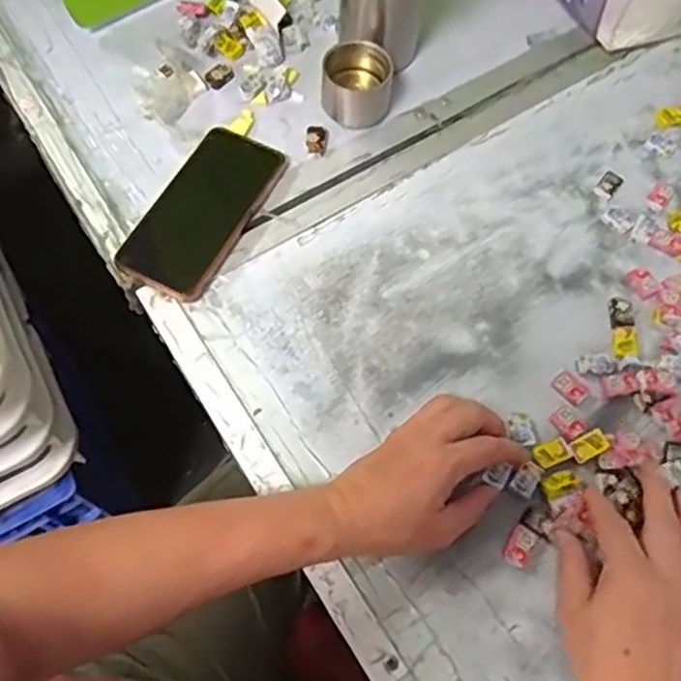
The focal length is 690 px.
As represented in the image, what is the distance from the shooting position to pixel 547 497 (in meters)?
0.499

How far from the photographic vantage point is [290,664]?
0.604 m

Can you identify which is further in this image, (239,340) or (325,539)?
(239,340)

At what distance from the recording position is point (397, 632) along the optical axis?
0.471 metres

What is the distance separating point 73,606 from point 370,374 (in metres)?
0.274

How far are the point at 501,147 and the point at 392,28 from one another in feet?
0.485

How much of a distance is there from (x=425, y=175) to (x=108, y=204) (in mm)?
282

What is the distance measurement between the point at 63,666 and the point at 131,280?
0.304 meters

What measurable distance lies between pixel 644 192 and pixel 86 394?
0.858 m

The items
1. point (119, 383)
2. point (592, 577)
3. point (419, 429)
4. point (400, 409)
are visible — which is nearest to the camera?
point (592, 577)

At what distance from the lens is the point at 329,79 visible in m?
0.619

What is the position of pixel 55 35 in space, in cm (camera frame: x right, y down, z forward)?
(-28.3, -30.3, 68.6)

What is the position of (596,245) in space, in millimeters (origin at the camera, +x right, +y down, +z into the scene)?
(222, -83, 599)

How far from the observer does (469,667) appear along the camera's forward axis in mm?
463

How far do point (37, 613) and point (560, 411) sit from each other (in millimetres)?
382

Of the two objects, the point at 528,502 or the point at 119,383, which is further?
the point at 119,383

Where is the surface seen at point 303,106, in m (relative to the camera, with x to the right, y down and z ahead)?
(-0.035, -0.219, 0.646)

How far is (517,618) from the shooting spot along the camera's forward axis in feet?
1.559

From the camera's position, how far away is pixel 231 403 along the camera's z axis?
1.756ft

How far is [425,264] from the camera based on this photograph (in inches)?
23.20

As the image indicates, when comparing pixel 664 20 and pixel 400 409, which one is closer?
pixel 400 409

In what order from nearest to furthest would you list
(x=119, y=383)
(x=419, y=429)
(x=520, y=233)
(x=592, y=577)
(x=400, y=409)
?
(x=592, y=577) → (x=419, y=429) → (x=400, y=409) → (x=520, y=233) → (x=119, y=383)

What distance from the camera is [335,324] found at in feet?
1.853
